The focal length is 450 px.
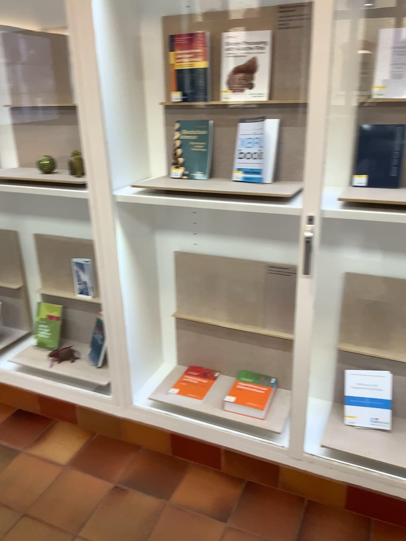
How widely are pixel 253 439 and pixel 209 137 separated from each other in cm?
123

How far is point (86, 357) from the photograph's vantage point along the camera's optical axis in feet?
7.48

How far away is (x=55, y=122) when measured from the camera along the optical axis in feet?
6.67

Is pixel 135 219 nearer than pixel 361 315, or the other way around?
pixel 361 315

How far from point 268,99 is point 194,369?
128 cm

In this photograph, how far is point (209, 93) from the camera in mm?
1720

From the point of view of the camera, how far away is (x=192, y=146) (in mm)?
1796

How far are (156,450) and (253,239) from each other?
1.04 m

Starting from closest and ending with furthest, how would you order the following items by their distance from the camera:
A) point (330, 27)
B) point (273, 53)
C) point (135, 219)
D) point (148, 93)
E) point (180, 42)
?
point (330, 27) < point (273, 53) < point (180, 42) < point (148, 93) < point (135, 219)

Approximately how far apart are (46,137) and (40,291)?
850 millimetres

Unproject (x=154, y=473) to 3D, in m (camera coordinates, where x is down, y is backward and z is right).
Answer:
(0.88, -1.89, -0.20)

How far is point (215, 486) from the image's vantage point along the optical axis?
5.94 feet

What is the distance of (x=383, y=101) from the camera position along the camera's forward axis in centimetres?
150

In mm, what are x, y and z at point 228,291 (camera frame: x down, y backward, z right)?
(122, -2021, 118)

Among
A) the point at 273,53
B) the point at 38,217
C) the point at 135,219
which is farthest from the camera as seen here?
the point at 38,217

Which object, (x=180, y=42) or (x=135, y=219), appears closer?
(x=180, y=42)

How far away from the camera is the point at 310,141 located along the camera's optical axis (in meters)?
1.42

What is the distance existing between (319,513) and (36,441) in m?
1.27

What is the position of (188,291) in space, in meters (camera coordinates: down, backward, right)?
(0.13, -2.10, -0.07)

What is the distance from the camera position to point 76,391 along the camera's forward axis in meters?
2.16

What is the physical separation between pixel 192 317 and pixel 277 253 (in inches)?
20.5

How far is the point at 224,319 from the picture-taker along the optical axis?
2.06 meters

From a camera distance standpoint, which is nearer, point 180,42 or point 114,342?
point 180,42
